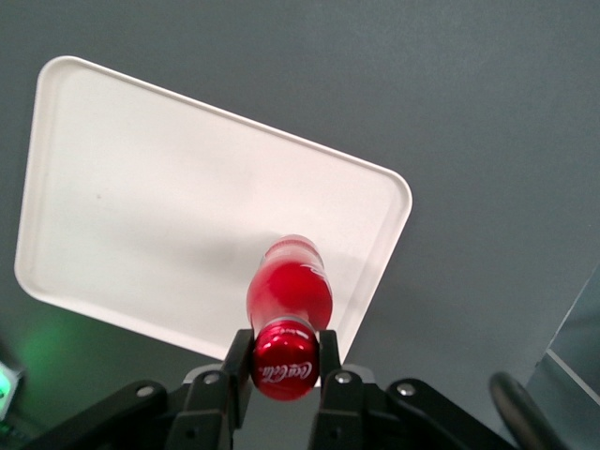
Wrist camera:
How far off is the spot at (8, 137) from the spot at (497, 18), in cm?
Roughly 47.3 centimetres
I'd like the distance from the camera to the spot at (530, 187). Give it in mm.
Roughly 353 millimetres
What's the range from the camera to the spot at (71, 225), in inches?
Roughly 14.8 inches
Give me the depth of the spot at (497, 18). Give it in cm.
Roughly 31.3 centimetres
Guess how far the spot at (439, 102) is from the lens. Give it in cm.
Roughly 33.4 centimetres
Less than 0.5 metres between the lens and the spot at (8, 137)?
Yes
